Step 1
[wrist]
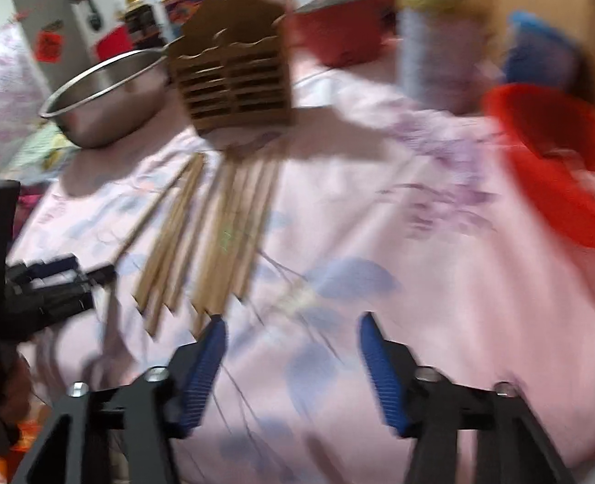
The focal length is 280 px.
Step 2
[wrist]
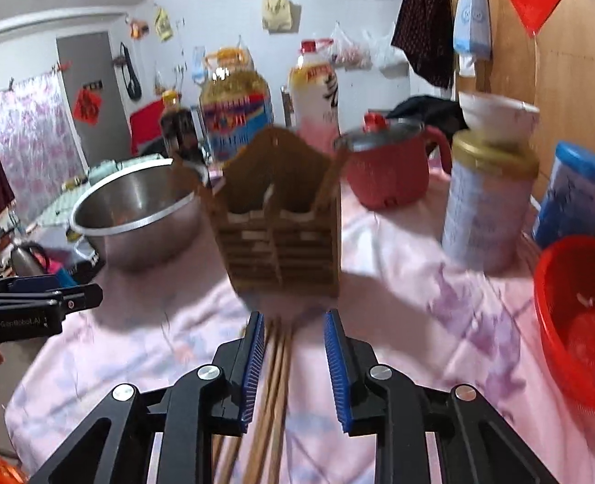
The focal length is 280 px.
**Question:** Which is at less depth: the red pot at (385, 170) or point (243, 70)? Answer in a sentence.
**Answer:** Of the two, the red pot at (385, 170) and point (243, 70), the one nearest the camera is the red pot at (385, 170).

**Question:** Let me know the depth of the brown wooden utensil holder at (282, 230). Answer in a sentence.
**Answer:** The brown wooden utensil holder at (282, 230) has a depth from the camera of 30.1 cm.

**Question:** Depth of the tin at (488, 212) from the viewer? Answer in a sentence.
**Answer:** In this image, the depth of the tin at (488, 212) is roughly 29.5 cm.

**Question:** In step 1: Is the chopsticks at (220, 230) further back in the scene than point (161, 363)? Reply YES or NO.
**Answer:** YES

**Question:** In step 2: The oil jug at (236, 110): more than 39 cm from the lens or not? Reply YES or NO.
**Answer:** YES

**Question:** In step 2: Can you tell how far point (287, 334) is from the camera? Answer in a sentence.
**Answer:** Along the camera's viewing axis, point (287, 334) is 30.9 cm out.

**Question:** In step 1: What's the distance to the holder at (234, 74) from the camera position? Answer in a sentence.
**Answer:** Looking through the camera, the holder at (234, 74) is about 28.5 cm away.

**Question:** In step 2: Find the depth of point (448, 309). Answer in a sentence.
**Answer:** In camera coordinates, point (448, 309) has a depth of 30.3 cm.

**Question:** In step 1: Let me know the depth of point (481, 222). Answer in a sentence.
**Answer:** Looking through the camera, point (481, 222) is about 21.3 cm away.

